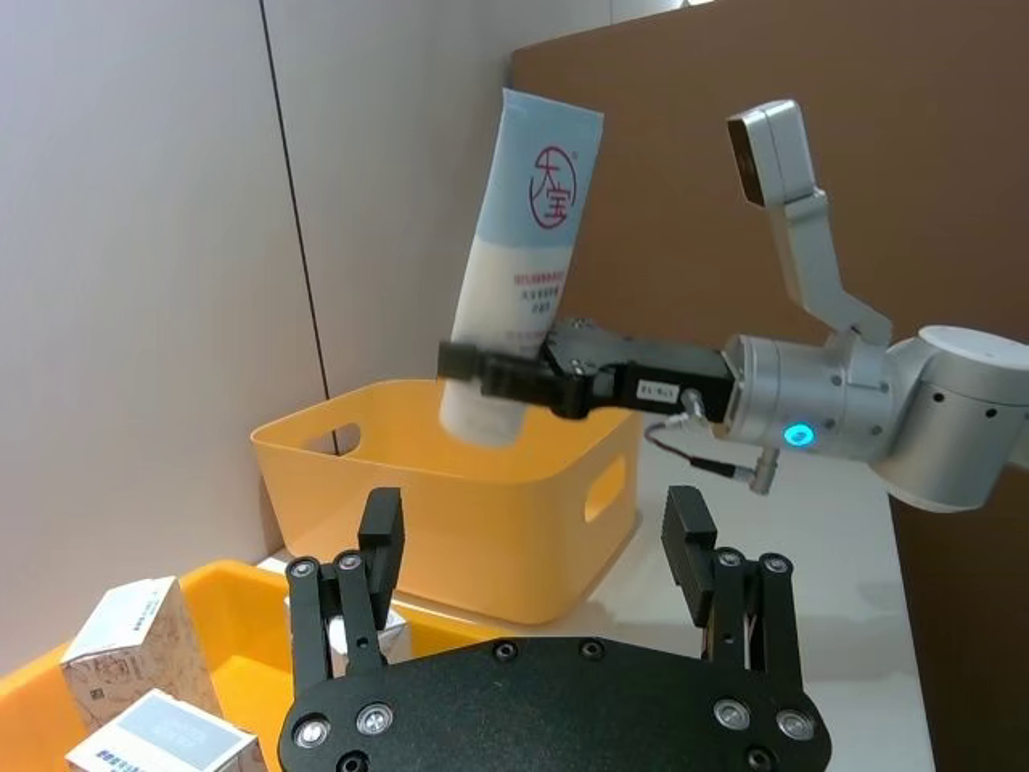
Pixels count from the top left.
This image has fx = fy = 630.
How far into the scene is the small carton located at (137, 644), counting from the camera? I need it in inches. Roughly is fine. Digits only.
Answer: 11
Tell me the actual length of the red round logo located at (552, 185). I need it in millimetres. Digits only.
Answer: 36
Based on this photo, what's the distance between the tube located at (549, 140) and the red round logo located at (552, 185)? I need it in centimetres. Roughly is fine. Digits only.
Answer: 2
